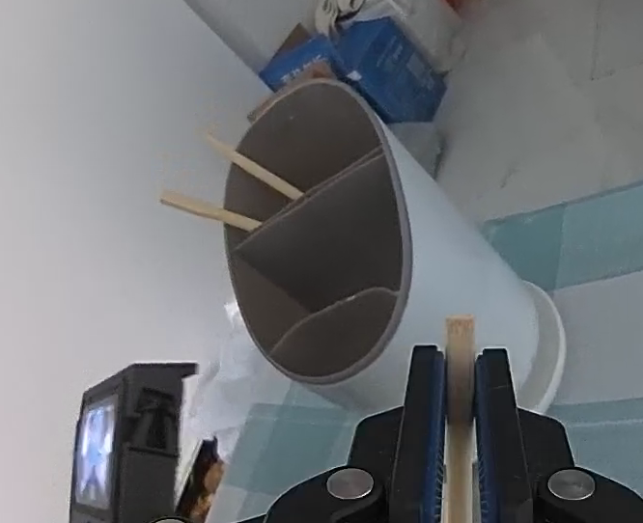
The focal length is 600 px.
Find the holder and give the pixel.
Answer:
(435, 246)

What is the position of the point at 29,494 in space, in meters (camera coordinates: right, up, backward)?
(-0.563, -0.429, -0.955)

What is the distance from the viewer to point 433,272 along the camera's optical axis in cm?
22.6

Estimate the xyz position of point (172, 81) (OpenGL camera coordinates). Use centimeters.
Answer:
(-35.5, 39.7, -129.3)

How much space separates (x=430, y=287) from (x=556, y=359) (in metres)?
0.090

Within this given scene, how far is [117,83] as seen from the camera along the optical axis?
1.204 m

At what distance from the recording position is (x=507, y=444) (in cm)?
8.6

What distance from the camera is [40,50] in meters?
1.089

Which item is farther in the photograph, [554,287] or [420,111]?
[420,111]

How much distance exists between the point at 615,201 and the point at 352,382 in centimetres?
19.5

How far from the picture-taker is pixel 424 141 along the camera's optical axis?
129.9 centimetres

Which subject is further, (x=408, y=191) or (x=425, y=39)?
(x=425, y=39)

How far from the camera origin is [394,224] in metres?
0.258

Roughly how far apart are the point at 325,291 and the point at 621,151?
0.821 metres

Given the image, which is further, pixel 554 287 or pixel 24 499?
pixel 24 499

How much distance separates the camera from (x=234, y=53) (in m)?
1.417

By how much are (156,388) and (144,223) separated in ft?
3.408

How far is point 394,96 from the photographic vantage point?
1393mm
